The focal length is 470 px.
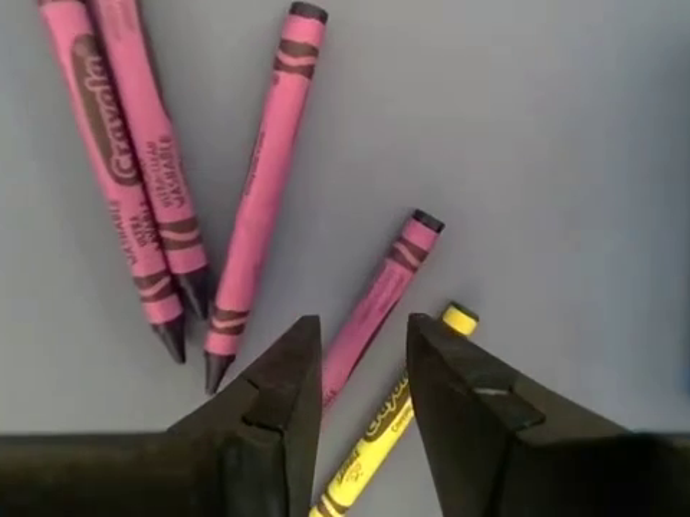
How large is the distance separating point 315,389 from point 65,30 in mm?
80

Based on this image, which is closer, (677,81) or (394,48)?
(394,48)

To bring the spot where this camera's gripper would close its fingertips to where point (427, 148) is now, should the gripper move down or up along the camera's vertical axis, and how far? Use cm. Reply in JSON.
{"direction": "up", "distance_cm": 4.6}

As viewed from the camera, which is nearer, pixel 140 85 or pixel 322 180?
pixel 140 85

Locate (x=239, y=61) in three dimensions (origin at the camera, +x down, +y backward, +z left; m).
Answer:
(-0.043, -0.101, 0.023)

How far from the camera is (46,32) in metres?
0.090

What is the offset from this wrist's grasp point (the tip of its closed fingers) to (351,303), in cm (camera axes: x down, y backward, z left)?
(-0.6, -1.5, 0.4)

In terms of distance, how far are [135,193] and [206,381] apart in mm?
49

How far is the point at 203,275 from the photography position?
0.106m

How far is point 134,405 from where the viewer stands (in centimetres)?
11.7

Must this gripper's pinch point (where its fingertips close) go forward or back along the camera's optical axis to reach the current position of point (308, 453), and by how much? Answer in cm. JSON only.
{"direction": "back", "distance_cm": 3.6}

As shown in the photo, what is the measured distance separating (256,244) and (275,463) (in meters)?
0.065

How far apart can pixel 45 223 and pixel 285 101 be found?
0.194 ft

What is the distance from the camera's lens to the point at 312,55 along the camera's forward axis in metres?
0.098

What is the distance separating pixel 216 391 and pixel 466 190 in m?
0.083

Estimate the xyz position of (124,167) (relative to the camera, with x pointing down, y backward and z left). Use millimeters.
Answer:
(-19, -94, 45)

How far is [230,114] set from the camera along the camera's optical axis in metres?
0.103

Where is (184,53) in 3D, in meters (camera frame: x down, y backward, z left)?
(-0.043, -0.098, 0.034)

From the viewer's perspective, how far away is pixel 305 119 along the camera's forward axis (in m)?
0.108

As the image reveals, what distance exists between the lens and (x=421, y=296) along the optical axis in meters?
0.130

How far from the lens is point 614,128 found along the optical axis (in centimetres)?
13.0

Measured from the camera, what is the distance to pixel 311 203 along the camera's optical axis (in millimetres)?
114

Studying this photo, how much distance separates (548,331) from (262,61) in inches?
4.38

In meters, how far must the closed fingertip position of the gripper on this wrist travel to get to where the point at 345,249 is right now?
0.024
